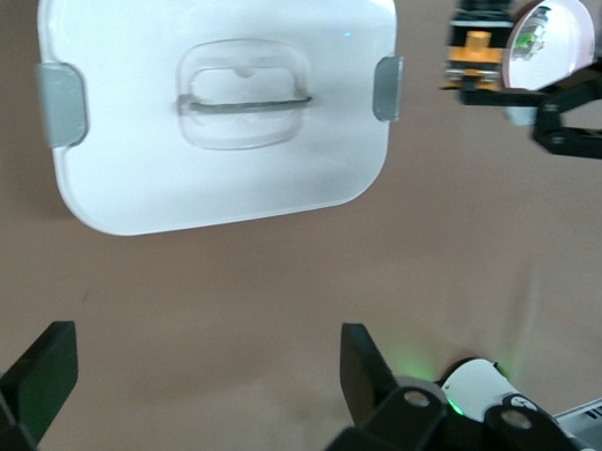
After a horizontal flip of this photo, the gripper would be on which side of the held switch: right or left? right
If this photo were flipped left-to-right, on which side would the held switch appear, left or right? left
